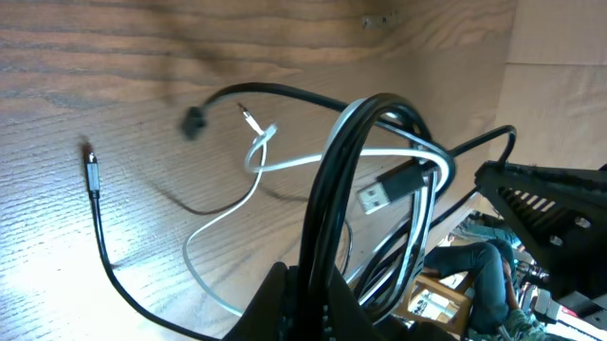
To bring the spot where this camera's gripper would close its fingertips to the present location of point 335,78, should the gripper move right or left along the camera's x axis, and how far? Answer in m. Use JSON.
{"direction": "right", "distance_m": 0.035}

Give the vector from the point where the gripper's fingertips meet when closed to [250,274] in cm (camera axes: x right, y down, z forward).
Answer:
(-6.1, 8.3, 25.3)

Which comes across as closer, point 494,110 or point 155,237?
point 155,237

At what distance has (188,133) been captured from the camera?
25.5cm

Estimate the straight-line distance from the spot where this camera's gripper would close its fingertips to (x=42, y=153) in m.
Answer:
0.199

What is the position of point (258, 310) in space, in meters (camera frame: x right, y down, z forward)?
(-0.010, 0.029, 0.065)

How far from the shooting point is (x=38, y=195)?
0.198 meters

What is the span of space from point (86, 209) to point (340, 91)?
274 millimetres

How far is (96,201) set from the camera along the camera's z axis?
0.724 ft

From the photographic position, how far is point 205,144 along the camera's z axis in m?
0.267

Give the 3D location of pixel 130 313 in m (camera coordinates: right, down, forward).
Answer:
(-0.151, 0.123, 0.263)

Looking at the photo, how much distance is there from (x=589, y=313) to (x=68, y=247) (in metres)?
0.349

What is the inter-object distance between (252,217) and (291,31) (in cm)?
19.1

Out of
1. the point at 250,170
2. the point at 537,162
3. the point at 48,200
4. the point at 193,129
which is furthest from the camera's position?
the point at 537,162

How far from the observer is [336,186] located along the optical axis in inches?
3.15

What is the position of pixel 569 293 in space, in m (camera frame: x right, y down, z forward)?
(0.169, 0.078, 0.195)

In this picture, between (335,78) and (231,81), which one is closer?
(231,81)

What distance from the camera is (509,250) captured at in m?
1.800

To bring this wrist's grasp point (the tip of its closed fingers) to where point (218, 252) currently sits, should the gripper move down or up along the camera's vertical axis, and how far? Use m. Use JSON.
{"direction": "down", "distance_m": 0.048}

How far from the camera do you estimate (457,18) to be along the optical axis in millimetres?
510

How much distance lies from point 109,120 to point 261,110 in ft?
0.419

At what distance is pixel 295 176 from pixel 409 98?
0.790ft

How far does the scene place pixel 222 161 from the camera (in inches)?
11.17

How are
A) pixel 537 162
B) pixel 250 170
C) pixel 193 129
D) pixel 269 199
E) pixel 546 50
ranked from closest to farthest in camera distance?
pixel 193 129 → pixel 250 170 → pixel 269 199 → pixel 546 50 → pixel 537 162

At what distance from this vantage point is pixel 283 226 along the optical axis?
361 mm

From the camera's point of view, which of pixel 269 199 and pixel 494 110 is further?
pixel 494 110

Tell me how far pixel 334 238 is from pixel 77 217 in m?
0.218
